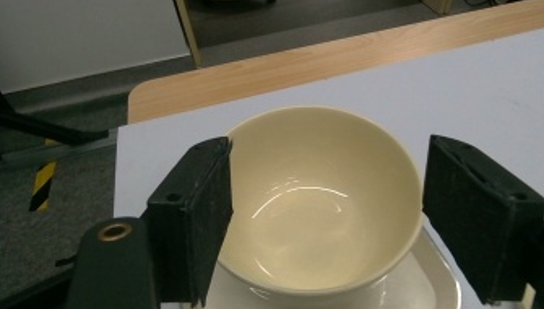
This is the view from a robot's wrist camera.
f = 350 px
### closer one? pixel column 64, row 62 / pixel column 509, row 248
pixel column 509, row 248

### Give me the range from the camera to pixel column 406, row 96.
approx. 32.6 cm

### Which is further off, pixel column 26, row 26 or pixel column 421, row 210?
pixel column 26, row 26

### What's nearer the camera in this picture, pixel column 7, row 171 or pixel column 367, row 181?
pixel column 367, row 181

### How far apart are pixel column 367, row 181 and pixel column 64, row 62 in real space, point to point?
approx. 138.8 cm

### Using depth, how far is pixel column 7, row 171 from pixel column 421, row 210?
approx. 136.9 cm

